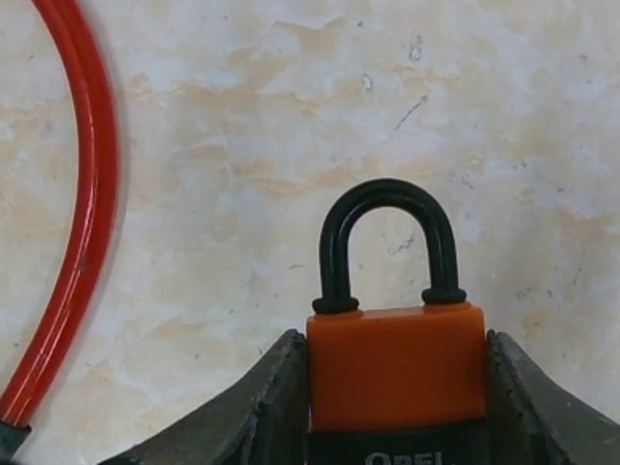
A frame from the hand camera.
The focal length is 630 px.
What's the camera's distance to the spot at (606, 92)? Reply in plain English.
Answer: Looking through the camera, the spot at (606, 92) is about 27.4 centimeters away.
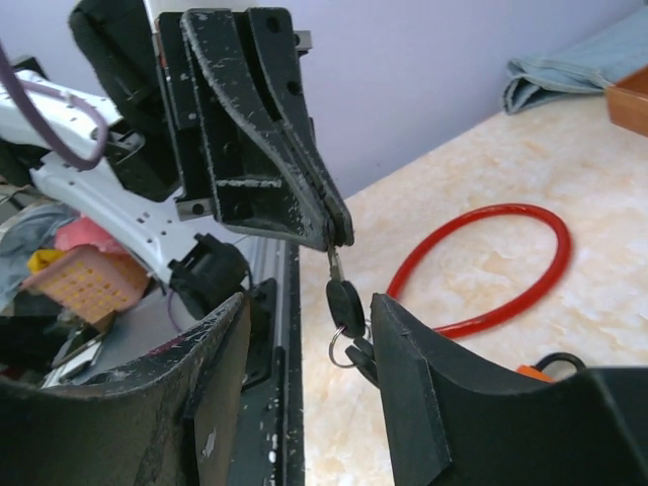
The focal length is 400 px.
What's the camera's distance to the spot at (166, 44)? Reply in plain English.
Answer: Looking through the camera, the spot at (166, 44) is about 17.4 centimeters away.
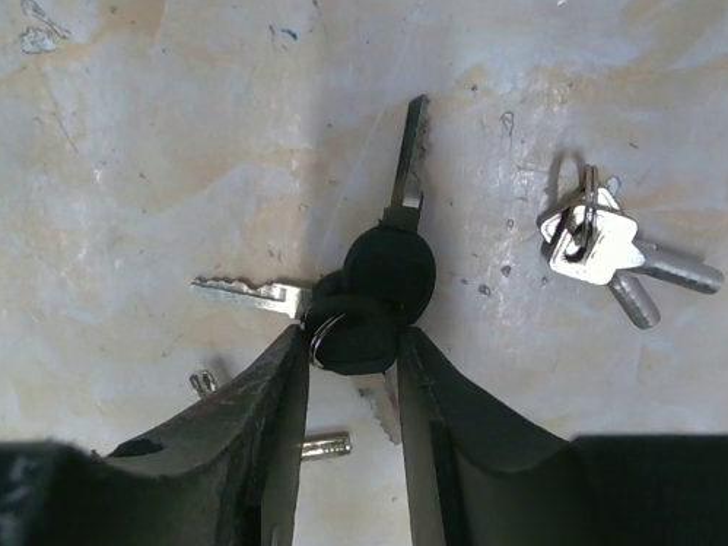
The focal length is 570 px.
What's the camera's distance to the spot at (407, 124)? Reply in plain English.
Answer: Looking through the camera, the spot at (407, 124) is about 13.2 centimeters away.
